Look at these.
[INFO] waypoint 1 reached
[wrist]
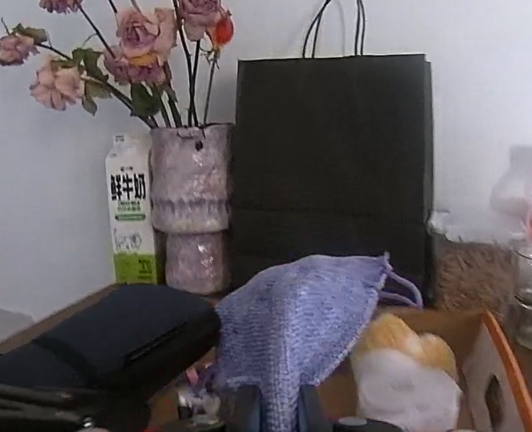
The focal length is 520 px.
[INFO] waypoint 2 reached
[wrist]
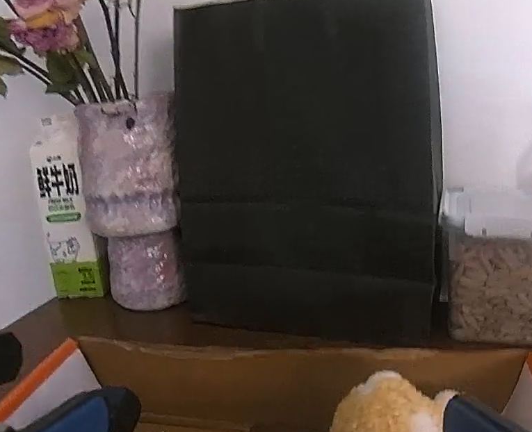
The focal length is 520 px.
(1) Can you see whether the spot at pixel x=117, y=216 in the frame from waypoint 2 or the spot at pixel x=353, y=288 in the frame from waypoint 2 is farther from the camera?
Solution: The spot at pixel x=117, y=216 in the frame from waypoint 2.
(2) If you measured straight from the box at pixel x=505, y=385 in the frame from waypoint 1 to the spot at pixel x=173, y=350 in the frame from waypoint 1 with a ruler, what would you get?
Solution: 27.3 cm.
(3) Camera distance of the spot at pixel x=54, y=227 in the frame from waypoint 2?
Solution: 61.7 cm.
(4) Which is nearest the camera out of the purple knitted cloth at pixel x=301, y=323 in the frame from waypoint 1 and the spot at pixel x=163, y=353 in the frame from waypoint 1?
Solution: The purple knitted cloth at pixel x=301, y=323 in the frame from waypoint 1.
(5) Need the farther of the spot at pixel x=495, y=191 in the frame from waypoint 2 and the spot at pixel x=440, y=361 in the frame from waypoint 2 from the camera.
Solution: The spot at pixel x=495, y=191 in the frame from waypoint 2.
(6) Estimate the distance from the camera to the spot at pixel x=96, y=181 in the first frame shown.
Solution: 92.0 cm.
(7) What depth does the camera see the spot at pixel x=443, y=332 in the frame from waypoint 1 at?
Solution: 46.3 cm.
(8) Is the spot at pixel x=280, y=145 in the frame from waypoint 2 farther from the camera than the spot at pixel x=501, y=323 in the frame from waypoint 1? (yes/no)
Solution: No.
